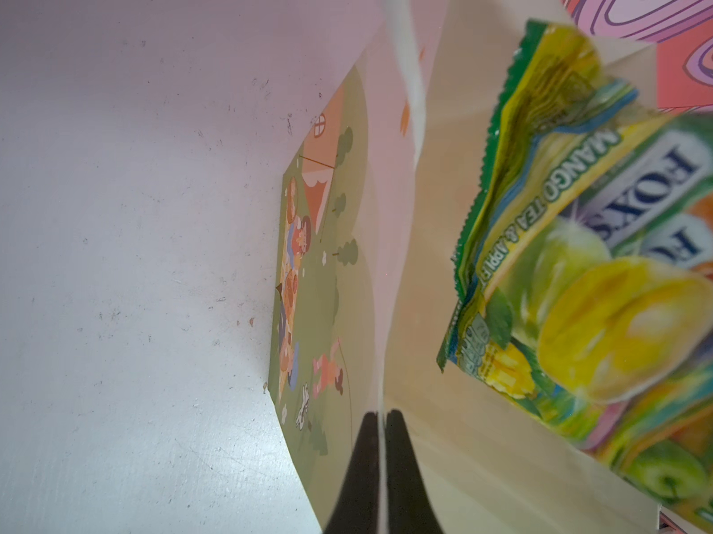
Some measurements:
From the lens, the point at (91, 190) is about 11 inches away.
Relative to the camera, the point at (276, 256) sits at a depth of 13 inches.
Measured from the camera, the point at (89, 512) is 10 inches away.
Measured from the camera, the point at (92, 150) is 11 inches away.
